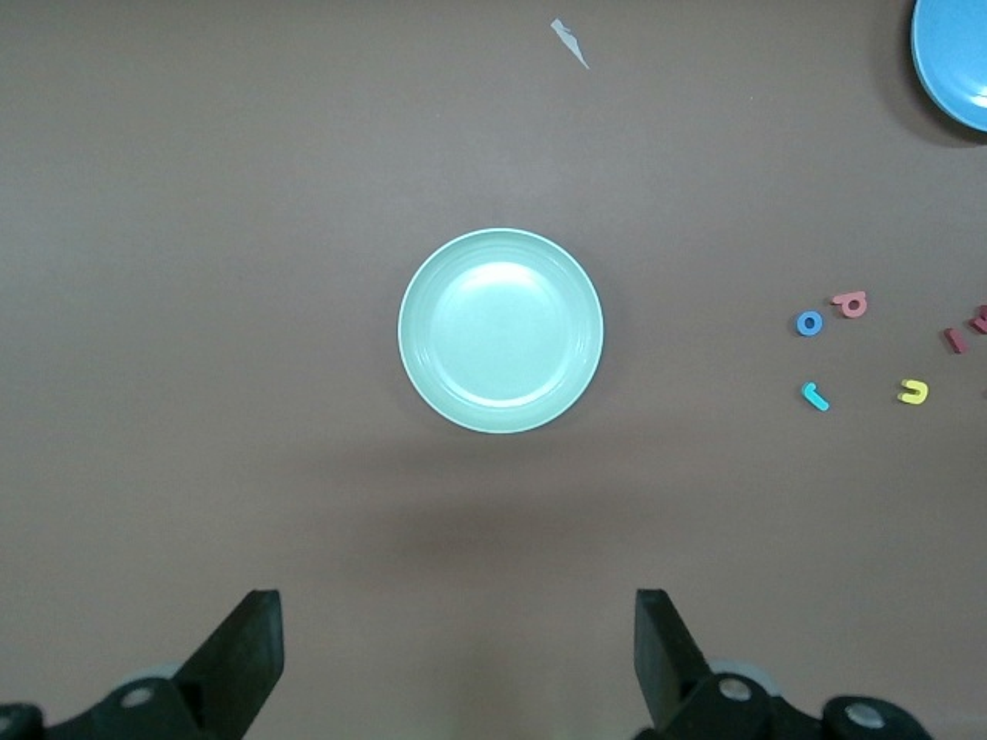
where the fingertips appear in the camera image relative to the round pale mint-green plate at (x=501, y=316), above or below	below
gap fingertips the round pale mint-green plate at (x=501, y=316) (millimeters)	447
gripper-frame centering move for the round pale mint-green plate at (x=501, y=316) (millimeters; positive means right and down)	[13, -84]
